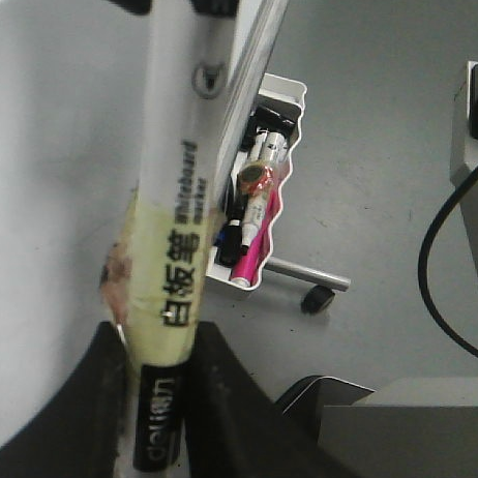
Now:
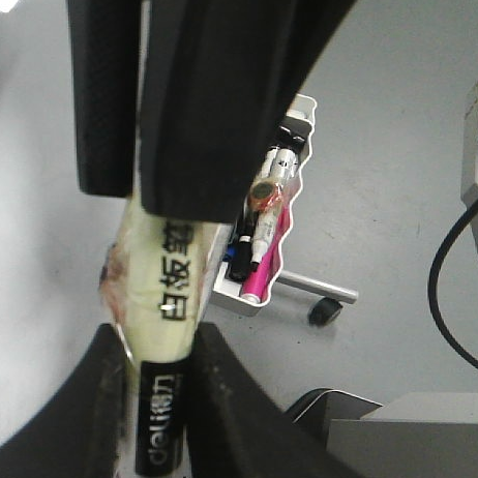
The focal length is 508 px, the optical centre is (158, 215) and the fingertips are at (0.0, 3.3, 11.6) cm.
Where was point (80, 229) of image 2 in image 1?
[64, 204]
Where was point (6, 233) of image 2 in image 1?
out of view
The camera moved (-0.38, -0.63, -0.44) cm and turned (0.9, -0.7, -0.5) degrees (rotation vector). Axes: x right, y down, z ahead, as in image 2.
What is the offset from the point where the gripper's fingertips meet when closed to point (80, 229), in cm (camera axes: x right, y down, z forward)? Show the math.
Match in image 1: (64, 204)
Lens distortion: small
Corrected for the turn = (64, 204) rotated by (-0.9, 0.7, 0.5) degrees = (70, 211)
Shift in y = 211 - 229 = -18 px
Pixels from centre = 211 - 215 = -4 px
Depth = (focal length × move down - pixels from centre × move ahead) / shift = (508 × (-0.63) - (-4) × (-0.44)) / (-18) = (-320.04 - 1.76) / (-18) = -321.8 / (-18) = 17.9 cm
Right of the camera = (x - centre x) × depth / focal length = (80 - 158) × 17.9 / 508 = -2.7 cm
Down from the camera = (y - centre y) × depth / focal length = (229 - 215) × 17.9 / 508 = 0.5 cm
From the fingertips = (right, down, depth) - fingertips = (-2.7, 0.5, 17.9) - (0.0, 3.3, 11.6) = (-2.7, -2.8, 6.3) cm
Between the fingers? no
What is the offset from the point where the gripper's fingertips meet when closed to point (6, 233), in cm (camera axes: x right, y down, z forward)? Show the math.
Match in image 1: out of view, so can't triangulate
Estimated depth ≈ 16.2 cm
Right of the camera = (x - centre x) × depth / focal length = (6 - 158) × 16.2 / 508 = -4.8 cm
Down from the camera = (y - centre y) × depth / focal length = (233 - 215) × 16.2 / 508 = 0.6 cm
From the fingertips = (right, down, depth) - fingertips = (-4.8, 0.6, 16.2) - (0.0, 3.3, 11.6) = (-4.8, -2.7, 4.6) cm
Between the fingers? no
